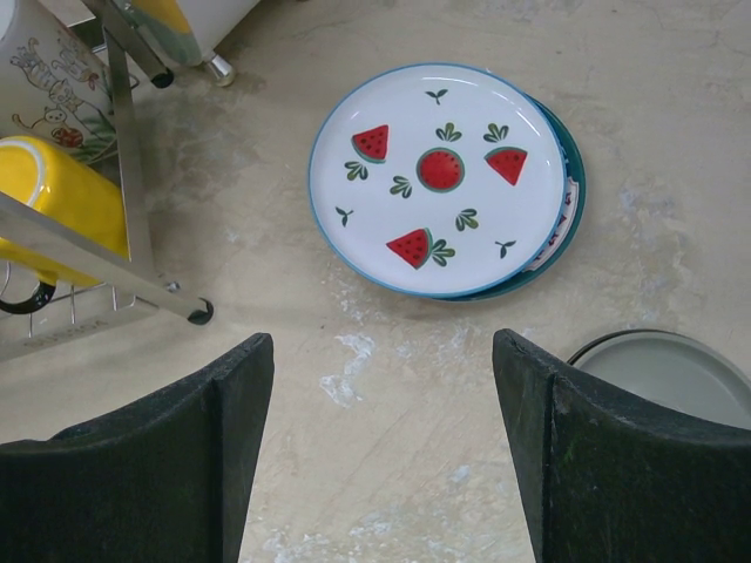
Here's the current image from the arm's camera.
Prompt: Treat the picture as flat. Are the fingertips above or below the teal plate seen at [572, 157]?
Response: Below.

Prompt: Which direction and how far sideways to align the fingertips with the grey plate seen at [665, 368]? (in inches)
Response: Right by 7.9 in.

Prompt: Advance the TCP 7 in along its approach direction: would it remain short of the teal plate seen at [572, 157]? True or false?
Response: True.

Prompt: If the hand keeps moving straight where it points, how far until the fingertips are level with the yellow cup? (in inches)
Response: About 6.2 in.

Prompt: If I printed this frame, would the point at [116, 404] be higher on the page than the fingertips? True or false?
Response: False.

